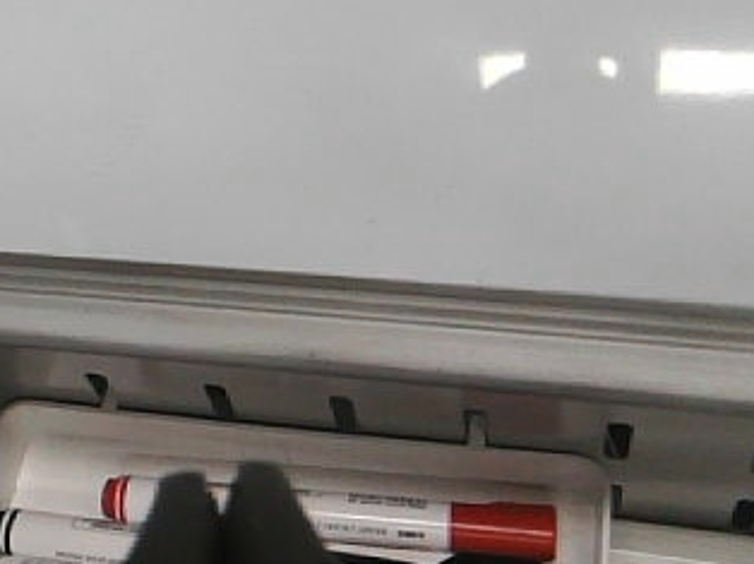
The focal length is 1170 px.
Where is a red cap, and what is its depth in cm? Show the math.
Pixel: (500, 526)
Opposite edges: (449, 526), (555, 533)
Size in the image = sqrt((555 - 449)**2 + (533 - 526)**2) = 106 px
True size ~ 3.0 cm
Distance from the camera = focal length * true size / size in the image = 1170 * 3.0 / 106 = 33.1 cm
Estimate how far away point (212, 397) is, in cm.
36.8
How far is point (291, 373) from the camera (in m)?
0.237
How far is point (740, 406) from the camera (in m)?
0.211
